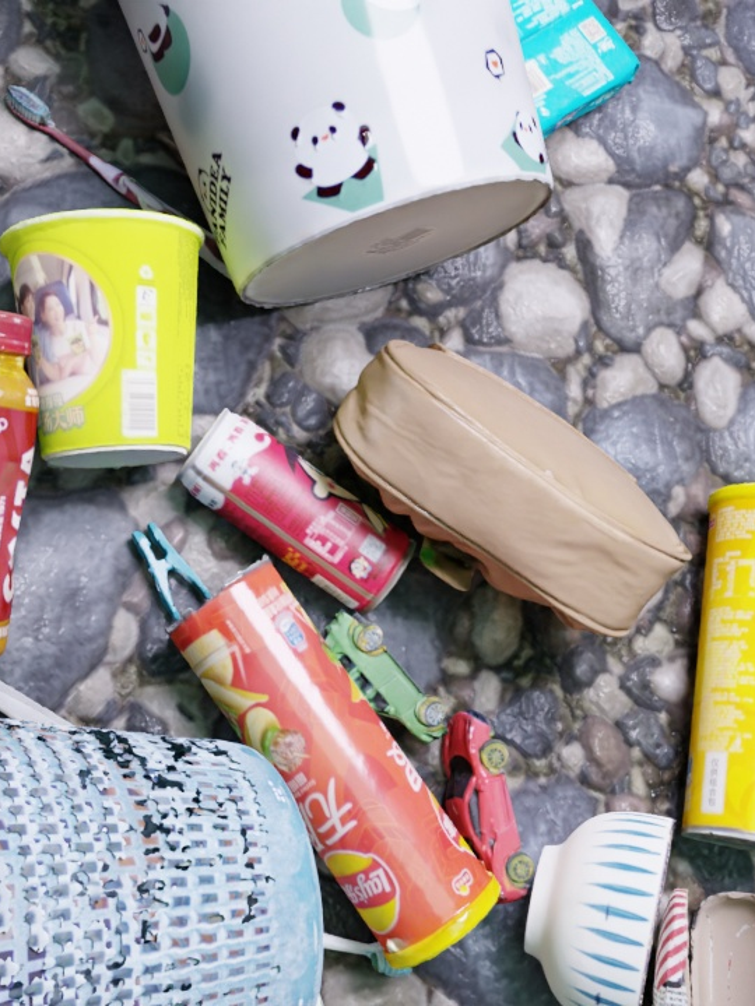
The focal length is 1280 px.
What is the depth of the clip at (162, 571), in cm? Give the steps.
Edges: (146, 524), (203, 602)
Physical span across the view ≈ 5.4 cm
Span in the image = √((203 − 146)² + (602 − 524)²) = 97 px
Distance = focal length × physical span ÷ span in the image = 1280 × 5.4 ÷ 97 = 71.3 cm
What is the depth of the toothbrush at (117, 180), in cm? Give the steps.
Edges: (6, 90), (216, 251)
Physical span across the view ≈ 15.7 cm
Span in the image = √((216 − 6)² + (251 − 90)²) = 265 px
Distance = focal length × physical span ÷ span in the image = 1280 × 15.7 ÷ 265 = 75.8 cm
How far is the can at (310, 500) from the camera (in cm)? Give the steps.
Edges: (200, 442), (395, 586)
Physical span across the view ≈ 13.7 cm
Span in the image = √((395 − 200)² + (586 − 442)²) = 242 px
Distance = focal length × physical span ÷ span in the image = 1280 × 13.7 ÷ 242 = 72.5 cm
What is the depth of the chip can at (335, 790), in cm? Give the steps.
Edges: (212, 597), (455, 944)
Physical span across the view ≈ 22.5 cm
Span in the image = √((455 − 212)² + (944 − 597)²) = 424 px
Distance = focal length × physical span ÷ span in the image = 1280 × 22.5 ÷ 424 = 67.9 cm
